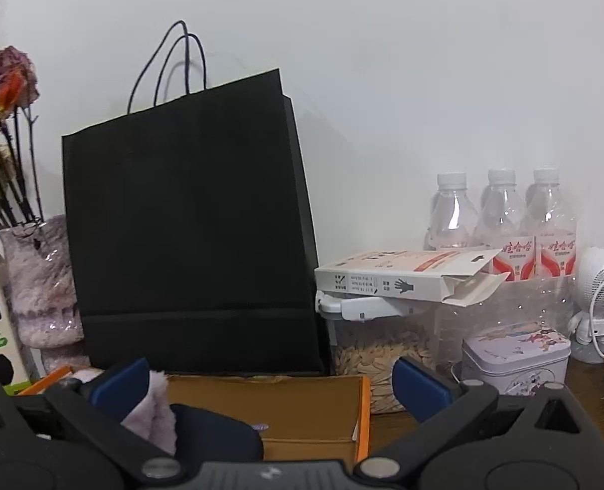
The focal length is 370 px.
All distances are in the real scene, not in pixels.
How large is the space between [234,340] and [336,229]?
0.173 metres

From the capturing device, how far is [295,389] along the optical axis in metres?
0.295

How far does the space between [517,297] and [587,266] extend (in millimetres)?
111

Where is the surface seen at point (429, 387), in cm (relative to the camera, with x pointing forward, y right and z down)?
(10.1, 3.8, 4.1)

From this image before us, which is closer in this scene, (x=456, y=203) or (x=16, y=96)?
(x=16, y=96)

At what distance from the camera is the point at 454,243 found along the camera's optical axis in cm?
37.6

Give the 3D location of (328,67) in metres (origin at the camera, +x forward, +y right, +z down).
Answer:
(0.395, 0.033, -0.205)

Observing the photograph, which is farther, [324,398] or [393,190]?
[393,190]

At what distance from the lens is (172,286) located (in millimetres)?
330

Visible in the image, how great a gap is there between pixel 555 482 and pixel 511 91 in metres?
0.455

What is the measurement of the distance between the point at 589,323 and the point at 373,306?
11.10 inches

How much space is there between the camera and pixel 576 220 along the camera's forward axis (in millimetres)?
354

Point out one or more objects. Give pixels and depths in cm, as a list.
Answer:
- fuzzy lilac-lined dark slipper (190, 420): 19.8 cm
- fluffy lilac slipper (158, 402): 16.7 cm
- open cardboard box (311, 416): 29.5 cm

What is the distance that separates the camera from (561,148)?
376mm

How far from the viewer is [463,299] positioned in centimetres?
26.5

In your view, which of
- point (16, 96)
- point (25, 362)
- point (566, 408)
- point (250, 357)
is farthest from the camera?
point (25, 362)

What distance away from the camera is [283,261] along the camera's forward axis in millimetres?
305

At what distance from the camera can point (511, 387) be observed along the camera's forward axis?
28.2 cm
